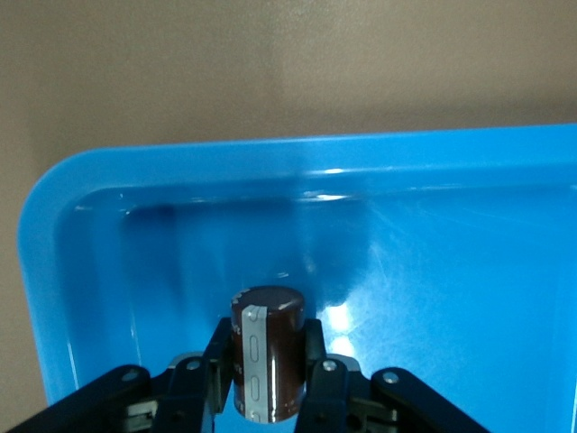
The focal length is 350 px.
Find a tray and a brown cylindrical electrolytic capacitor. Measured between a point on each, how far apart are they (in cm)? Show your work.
Tray: pixel (427, 244), depth ≈ 15.6 cm
Brown cylindrical electrolytic capacitor: pixel (267, 311), depth ≈ 12.6 cm
Difference in the image plane ≈ 7.3 cm
Depth difference = 15.6 - 12.6 = 3.0 cm
Total distance = √(difference in the image plane² + depth difference²) = √(7.3² + 3.0²) = 7.9 cm
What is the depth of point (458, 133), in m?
0.118
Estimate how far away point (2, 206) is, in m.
0.149
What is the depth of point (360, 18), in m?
0.141
